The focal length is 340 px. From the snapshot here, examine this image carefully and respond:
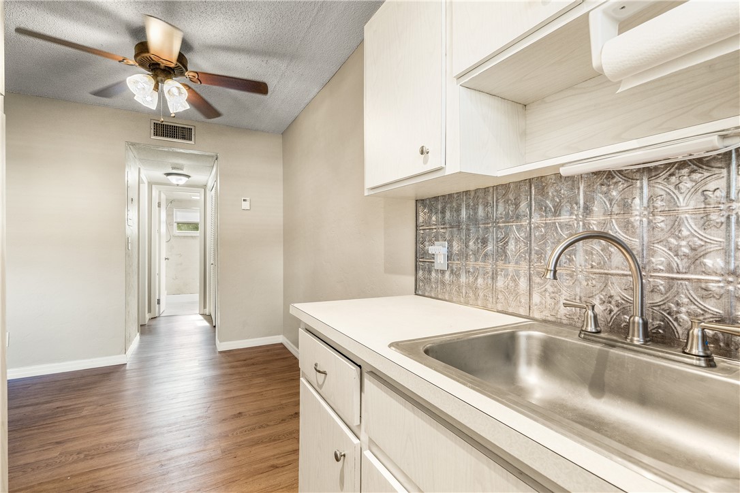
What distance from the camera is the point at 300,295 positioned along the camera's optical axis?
329 centimetres

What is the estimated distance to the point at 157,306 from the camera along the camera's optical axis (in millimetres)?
5375

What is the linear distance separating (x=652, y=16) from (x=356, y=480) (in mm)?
1294

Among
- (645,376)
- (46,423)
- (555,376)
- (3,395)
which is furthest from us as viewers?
(46,423)

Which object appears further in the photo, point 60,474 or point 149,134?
point 149,134

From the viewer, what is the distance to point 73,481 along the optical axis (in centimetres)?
159

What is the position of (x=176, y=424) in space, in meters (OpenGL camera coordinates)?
(-1.19, -1.10, -2.10)

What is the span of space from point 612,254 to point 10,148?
164 inches

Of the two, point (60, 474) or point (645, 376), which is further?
point (60, 474)

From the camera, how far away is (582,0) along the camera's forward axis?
693 mm

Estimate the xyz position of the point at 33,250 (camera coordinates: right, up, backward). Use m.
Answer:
(-2.86, -0.03, -2.89)

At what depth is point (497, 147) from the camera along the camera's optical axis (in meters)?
1.09

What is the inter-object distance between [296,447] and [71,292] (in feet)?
8.60

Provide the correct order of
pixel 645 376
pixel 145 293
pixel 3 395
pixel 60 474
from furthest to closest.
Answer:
pixel 145 293
pixel 60 474
pixel 3 395
pixel 645 376

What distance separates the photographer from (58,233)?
297 centimetres

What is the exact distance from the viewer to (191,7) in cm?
182

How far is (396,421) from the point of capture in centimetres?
72

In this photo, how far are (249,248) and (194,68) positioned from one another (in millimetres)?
1873

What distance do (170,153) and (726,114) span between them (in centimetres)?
421

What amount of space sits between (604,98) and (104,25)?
8.31 ft

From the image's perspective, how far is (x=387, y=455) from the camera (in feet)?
2.50

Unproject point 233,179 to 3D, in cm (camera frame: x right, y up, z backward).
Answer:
(-148, 73, -368)

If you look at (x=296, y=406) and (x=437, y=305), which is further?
(x=296, y=406)
